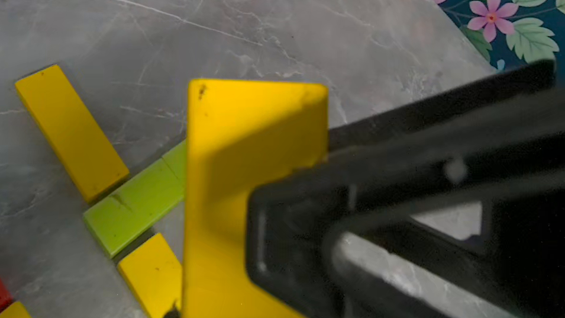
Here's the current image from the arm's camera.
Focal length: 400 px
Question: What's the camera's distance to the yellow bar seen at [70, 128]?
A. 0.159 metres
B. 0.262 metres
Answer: B

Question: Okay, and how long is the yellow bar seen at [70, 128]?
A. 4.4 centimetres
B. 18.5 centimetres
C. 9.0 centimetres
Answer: C

